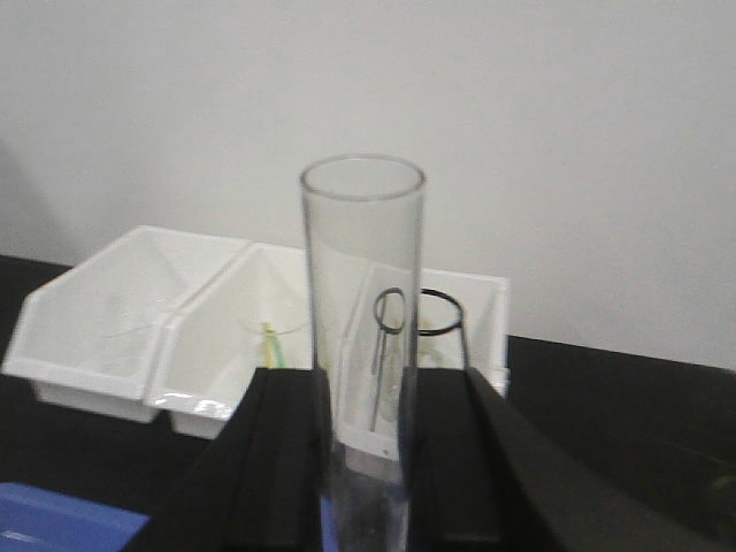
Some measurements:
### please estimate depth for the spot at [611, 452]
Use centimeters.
56.6

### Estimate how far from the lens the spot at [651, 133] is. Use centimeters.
59.8

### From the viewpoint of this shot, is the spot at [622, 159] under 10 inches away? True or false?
False

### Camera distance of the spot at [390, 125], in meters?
0.661

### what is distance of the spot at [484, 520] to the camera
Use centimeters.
7.6

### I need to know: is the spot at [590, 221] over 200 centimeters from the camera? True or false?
False

